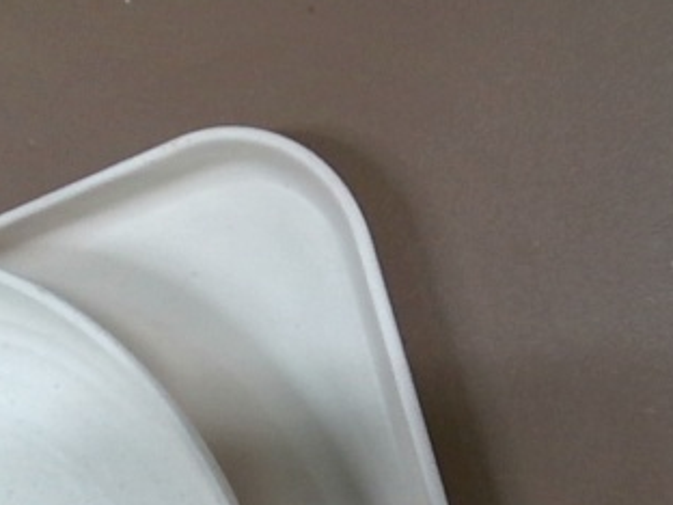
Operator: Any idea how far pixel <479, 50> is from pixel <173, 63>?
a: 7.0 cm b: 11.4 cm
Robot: a: 7.0 cm
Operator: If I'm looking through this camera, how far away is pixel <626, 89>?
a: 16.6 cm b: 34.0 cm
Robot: a: 16.6 cm
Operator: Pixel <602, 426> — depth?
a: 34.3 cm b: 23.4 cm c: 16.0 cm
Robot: c: 16.0 cm
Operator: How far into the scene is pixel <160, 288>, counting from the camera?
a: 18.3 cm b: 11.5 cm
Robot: a: 18.3 cm
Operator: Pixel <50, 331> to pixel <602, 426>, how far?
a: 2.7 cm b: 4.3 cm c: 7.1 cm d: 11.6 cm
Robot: d: 11.6 cm
